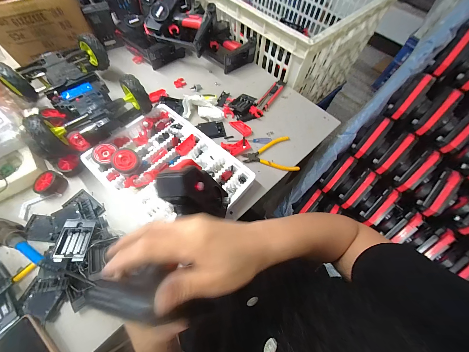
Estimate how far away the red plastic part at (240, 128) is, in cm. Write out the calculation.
Opposite edges: (232, 121), (250, 135)
Physical span across the line of sight: about 6.5 cm
Span in pixels = sqrt((250 - 232)^2 + (135 - 121)^2) = 23 px
Focal length: about 200 px
Depth = focal length * physical span / span in pixels = 200 * 6.5 / 23 = 56.5 cm
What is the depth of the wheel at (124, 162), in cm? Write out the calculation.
Opposite edges: (110, 161), (141, 161)
Physical span across the line of sight: about 7.1 cm
Span in pixels = 141 - 110 = 31 px
Depth = focal length * physical span / span in pixels = 200 * 7.1 / 31 = 45.8 cm
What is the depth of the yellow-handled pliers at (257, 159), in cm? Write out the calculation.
Opposite edges: (240, 156), (299, 170)
Physical span across the line of sight: about 16.5 cm
Span in pixels = sqrt((299 - 240)^2 + (170 - 156)^2) = 61 px
Depth = focal length * physical span / span in pixels = 200 * 16.5 / 61 = 54.1 cm
